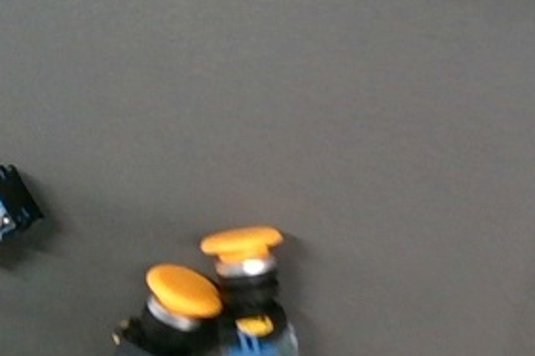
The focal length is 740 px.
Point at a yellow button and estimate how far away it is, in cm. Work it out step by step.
Pixel: (181, 290)
Opposite edges: (150, 291), (217, 291)
Span in pixels = 217 - 150 = 67 px
Physical span ≈ 3.3 cm
Depth = focal length · physical span / span in pixels = 740 · 3.3 / 67 = 36.4 cm
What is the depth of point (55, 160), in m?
0.379
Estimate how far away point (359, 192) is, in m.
0.373
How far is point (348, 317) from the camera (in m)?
0.385
